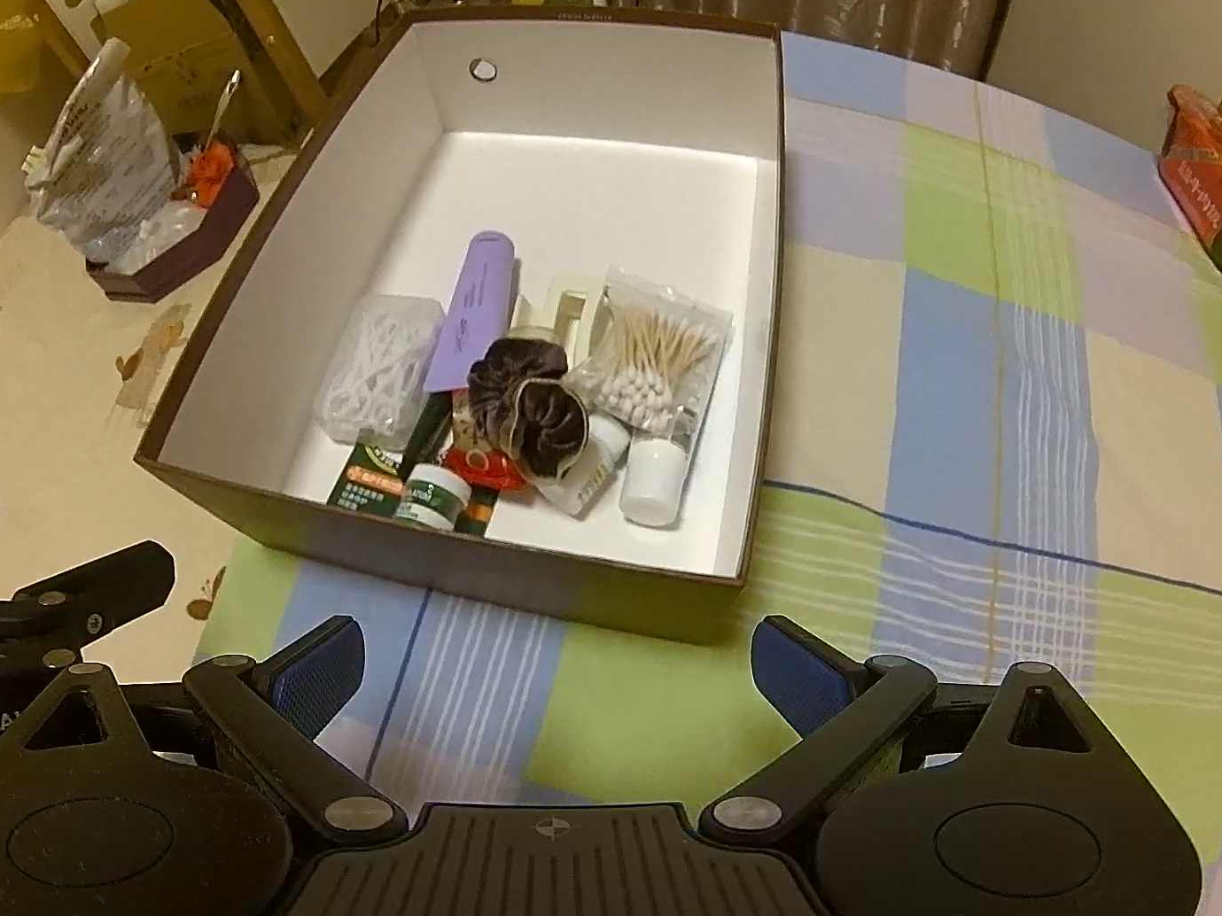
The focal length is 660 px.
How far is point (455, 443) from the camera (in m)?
0.326
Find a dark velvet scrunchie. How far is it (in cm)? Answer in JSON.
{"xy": [528, 410], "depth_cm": 28.2}
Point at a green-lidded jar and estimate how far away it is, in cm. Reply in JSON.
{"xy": [431, 503], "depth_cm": 31.2}
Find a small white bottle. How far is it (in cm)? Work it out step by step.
Pixel: (652, 481)
Opposite edges: (645, 526), (662, 439)
Apparent size = √((662 - 645)² + (526 - 439)²) = 89 px
Actual size ≈ 4.3 cm
Depth = focal length × actual size / apparent size = 660 × 4.3 / 89 = 31.9 cm
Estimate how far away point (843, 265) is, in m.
0.379
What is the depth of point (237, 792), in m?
0.056
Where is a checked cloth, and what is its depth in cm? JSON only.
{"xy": [998, 401], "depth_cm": 32.8}
